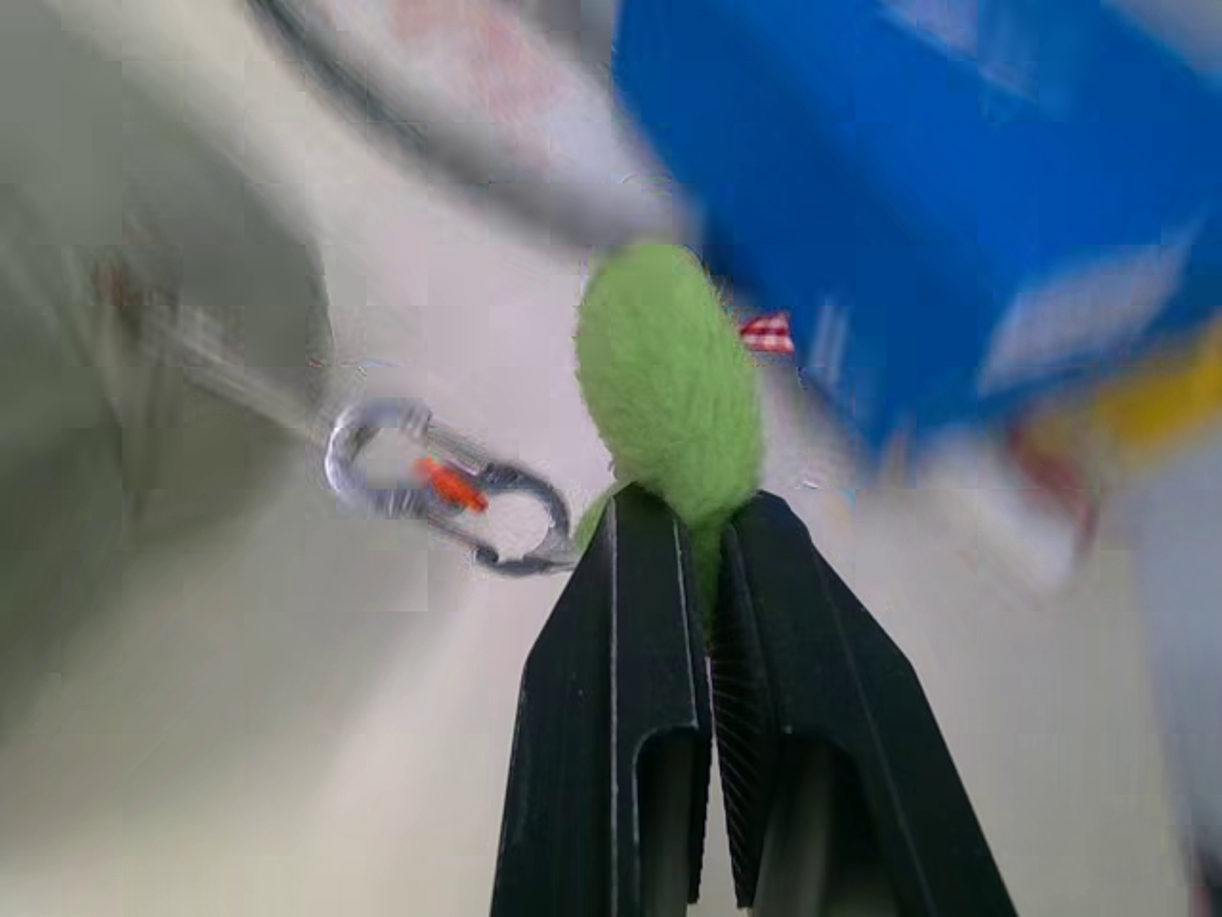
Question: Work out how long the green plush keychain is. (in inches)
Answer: 1.4 inches

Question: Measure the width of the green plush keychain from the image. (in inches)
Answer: 0.7 inches

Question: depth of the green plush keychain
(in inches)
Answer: 3.3 inches

